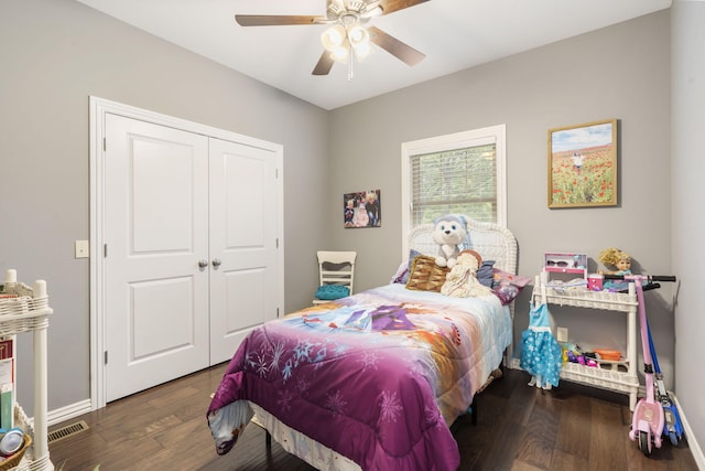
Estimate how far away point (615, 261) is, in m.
2.512
